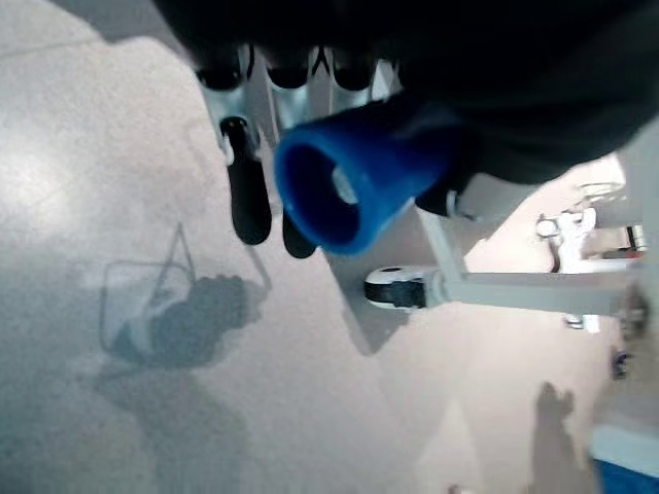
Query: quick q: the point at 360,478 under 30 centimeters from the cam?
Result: no
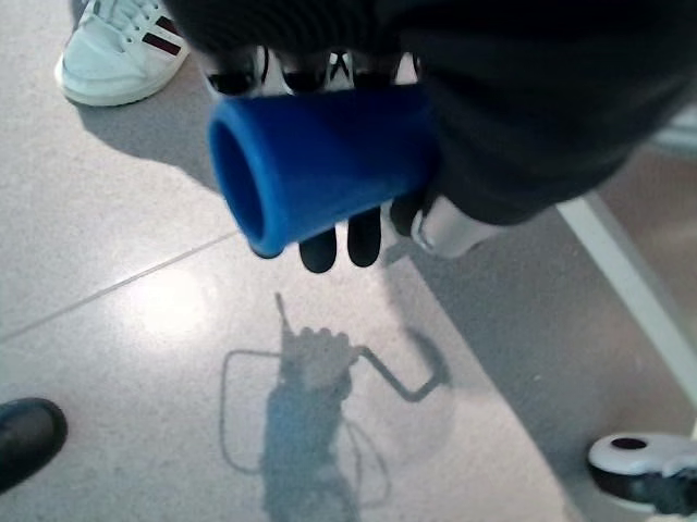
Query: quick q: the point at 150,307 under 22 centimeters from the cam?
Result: no
